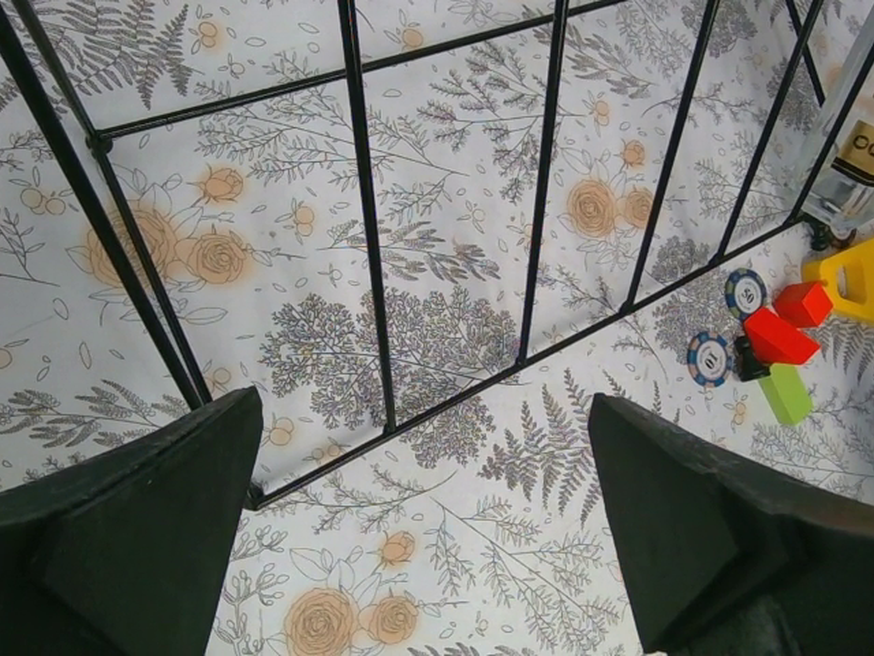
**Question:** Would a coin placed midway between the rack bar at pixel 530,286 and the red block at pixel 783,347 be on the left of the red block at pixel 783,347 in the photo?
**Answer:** yes

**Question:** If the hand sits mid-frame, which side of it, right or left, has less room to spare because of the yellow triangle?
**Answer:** right

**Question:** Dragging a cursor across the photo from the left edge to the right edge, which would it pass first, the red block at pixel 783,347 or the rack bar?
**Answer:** the rack bar

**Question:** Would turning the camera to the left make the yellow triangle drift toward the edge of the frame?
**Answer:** yes

